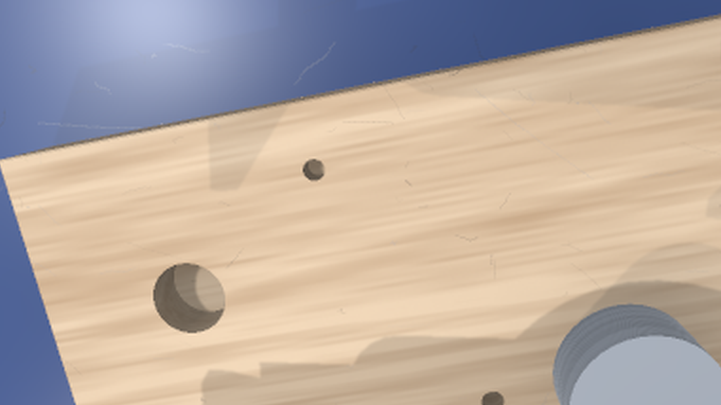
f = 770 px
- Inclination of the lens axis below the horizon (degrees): 78
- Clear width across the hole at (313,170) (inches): 0.2
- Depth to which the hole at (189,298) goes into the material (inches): 0.7
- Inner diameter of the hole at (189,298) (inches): 0.7
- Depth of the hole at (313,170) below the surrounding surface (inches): 0.3
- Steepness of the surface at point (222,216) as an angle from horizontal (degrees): 0
